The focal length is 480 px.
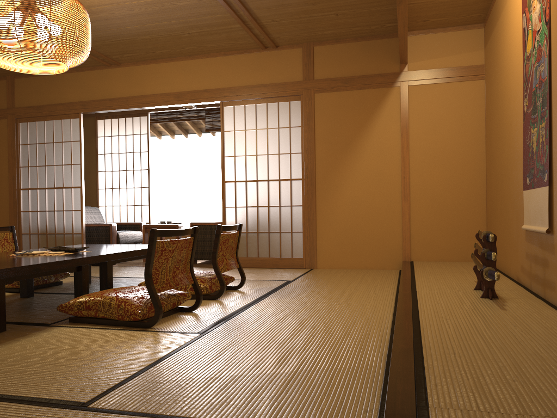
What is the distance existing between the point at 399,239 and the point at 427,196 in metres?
0.53

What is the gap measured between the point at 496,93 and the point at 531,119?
137 cm

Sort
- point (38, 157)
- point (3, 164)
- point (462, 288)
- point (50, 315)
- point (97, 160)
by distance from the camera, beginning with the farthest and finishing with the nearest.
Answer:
point (38, 157), point (97, 160), point (3, 164), point (462, 288), point (50, 315)

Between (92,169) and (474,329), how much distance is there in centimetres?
722

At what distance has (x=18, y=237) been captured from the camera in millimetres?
6393

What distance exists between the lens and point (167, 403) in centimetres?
158

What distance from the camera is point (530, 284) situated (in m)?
3.16

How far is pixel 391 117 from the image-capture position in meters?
5.12

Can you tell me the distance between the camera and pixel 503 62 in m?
3.92

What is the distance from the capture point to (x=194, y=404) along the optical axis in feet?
5.17

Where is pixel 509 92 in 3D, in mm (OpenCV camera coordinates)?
(1783, -971, 3724)

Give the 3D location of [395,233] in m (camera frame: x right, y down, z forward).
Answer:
(1.24, 0.16, 5.12)

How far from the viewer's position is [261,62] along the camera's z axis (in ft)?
18.0

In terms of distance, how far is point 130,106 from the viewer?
5.91m

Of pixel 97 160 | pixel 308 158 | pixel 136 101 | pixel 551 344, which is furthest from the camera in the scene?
pixel 97 160

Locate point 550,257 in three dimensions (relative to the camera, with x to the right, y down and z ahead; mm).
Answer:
(1526, 219, 2709)

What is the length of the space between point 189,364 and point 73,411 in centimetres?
54

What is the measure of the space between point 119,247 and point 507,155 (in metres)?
3.22

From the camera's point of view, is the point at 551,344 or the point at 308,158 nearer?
the point at 551,344

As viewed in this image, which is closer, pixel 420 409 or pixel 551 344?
pixel 420 409

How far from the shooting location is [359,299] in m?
3.43

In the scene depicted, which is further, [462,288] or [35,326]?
[462,288]

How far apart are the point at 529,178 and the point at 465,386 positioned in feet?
6.92
